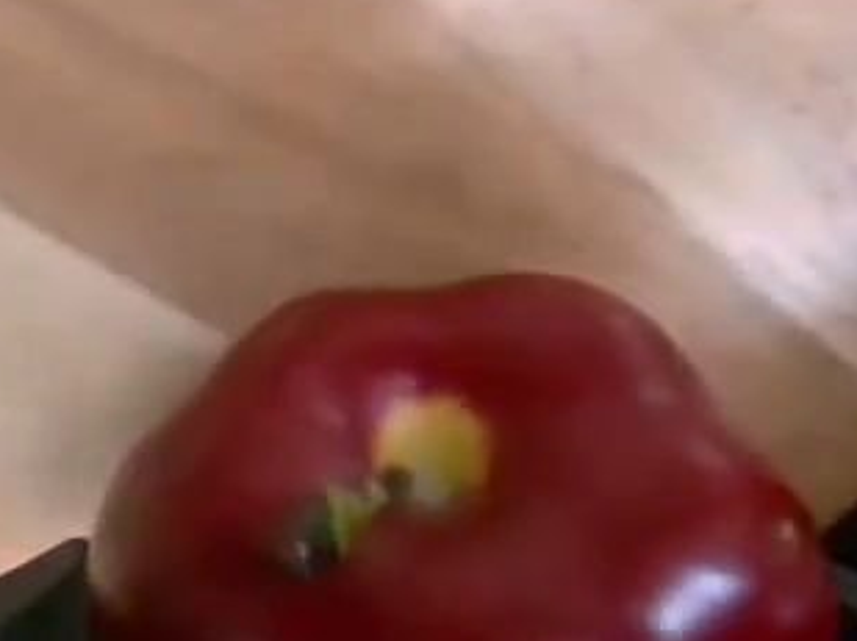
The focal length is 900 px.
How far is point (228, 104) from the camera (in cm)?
9.4
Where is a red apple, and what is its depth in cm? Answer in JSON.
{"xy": [472, 586], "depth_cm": 7.1}
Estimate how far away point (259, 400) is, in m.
0.08
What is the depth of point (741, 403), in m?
0.12
